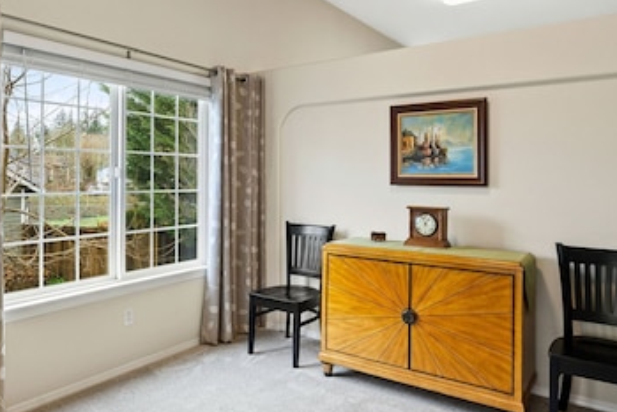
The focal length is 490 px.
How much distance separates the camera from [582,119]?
2757 millimetres

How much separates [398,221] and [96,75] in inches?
86.8

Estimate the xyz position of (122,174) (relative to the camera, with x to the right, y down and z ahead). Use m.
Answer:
(-1.25, -0.22, 3.35)

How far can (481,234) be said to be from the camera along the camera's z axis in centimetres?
312

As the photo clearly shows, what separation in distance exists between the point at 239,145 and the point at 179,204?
668mm

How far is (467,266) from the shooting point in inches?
107

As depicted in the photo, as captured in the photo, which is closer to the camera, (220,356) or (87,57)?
(87,57)

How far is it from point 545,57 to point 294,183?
6.65 feet

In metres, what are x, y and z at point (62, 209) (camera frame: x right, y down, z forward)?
(-1.52, 0.02, 3.09)

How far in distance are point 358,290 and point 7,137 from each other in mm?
2252

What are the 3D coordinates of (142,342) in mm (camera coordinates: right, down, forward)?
(-1143, 935, 3442)

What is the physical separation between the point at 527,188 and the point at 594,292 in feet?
2.26

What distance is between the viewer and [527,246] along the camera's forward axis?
296cm

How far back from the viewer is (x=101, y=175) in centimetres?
327

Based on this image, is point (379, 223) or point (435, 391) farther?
point (379, 223)

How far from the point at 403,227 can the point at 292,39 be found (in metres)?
2.16

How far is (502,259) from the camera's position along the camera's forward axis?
8.85 feet

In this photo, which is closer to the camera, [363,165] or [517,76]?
[517,76]

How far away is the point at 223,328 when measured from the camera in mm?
3840

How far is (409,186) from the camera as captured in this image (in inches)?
134

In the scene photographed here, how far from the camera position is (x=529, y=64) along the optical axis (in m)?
2.85
